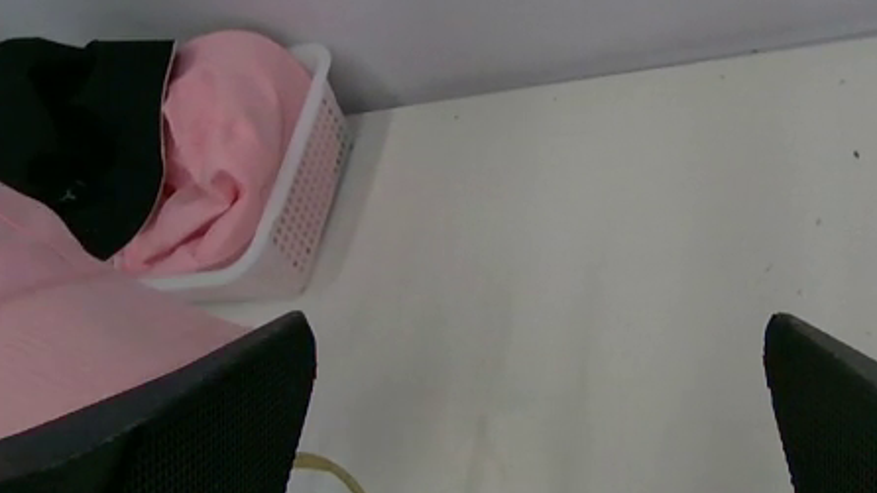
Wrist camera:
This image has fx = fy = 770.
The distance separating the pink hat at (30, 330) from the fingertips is 0.186m.
